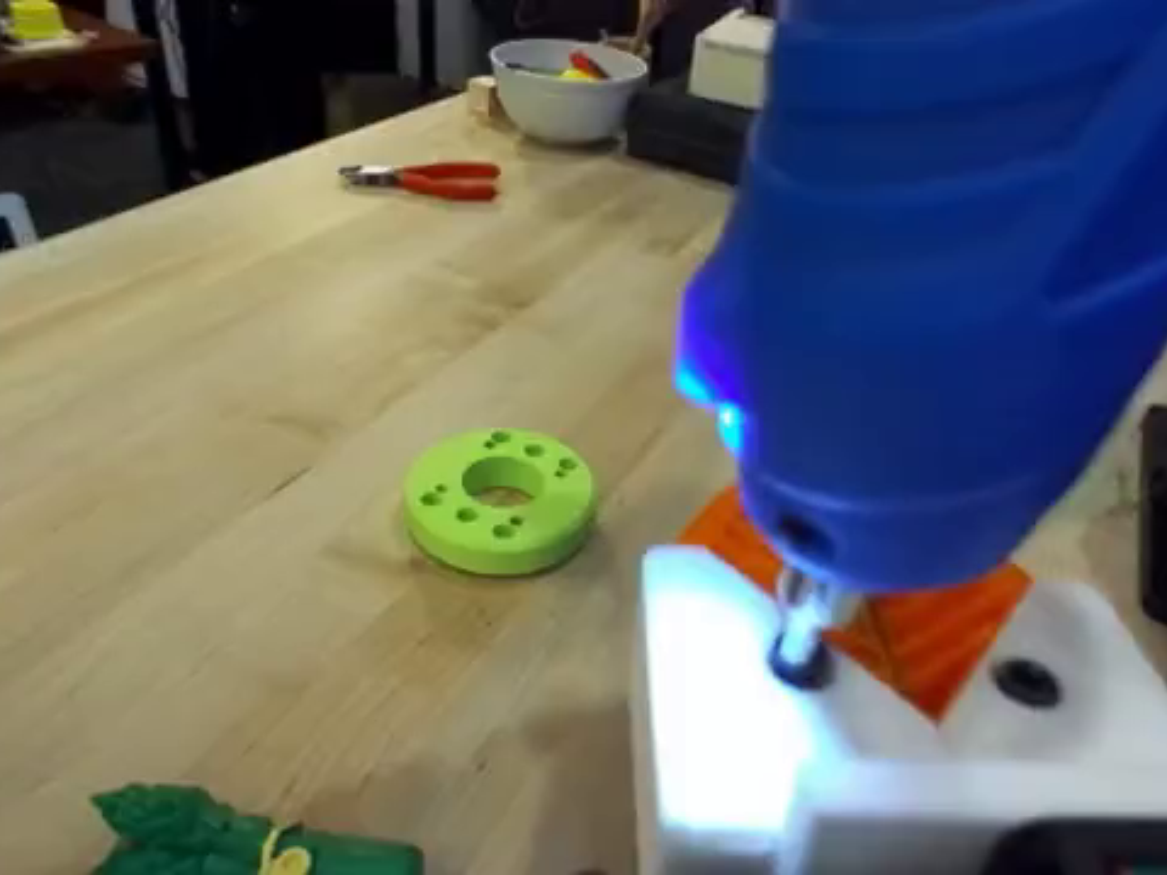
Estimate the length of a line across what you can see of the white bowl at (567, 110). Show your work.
True span ≈ 12.5 cm
Opposite edges: (499, 91), (633, 91)
Span in pixels = 633 − 499 = 134 px
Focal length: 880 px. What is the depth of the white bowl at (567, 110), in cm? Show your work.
Depth = focal length × true span ÷ span in pixels = 880 × 12.5 ÷ 134 = 82.1 cm
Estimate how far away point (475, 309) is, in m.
0.585
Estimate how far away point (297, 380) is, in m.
0.500
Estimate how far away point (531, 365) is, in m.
0.535
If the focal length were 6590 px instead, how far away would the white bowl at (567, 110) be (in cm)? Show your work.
Depth = focal length × true span ÷ span in pixels = 6590 × 12.5 ÷ 134 = 614.7 cm
